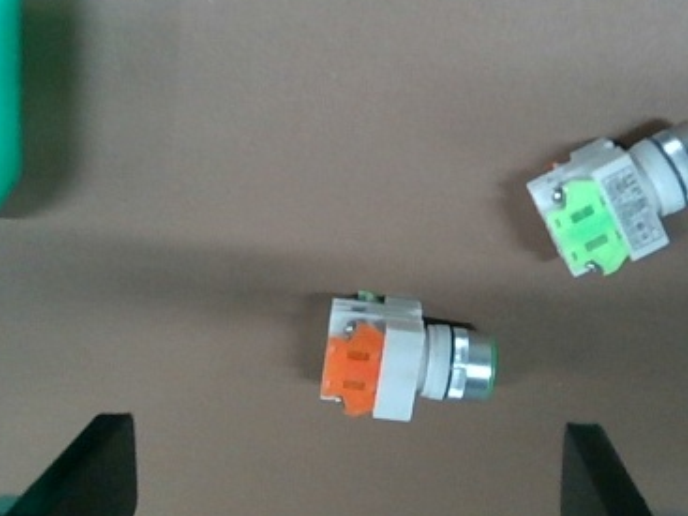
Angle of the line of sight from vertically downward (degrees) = 21
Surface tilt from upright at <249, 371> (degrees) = 90
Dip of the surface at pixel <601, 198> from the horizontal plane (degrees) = 4
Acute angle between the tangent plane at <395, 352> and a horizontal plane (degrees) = 7
